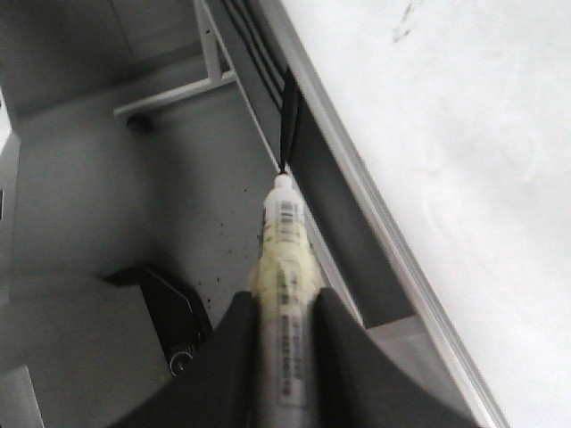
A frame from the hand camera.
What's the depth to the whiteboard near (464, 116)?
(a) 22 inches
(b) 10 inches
(b) 10 inches
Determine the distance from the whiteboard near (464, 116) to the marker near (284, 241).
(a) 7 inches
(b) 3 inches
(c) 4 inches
(a) 7 inches
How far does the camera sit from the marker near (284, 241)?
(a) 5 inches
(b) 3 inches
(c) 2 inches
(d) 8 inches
(a) 5 inches
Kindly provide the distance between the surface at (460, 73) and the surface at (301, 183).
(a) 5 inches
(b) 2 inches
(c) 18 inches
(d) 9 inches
(c) 18 inches
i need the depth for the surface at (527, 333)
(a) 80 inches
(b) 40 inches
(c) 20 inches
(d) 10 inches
(d) 10 inches
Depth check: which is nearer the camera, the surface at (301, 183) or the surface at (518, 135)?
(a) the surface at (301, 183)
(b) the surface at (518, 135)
(b) the surface at (518, 135)
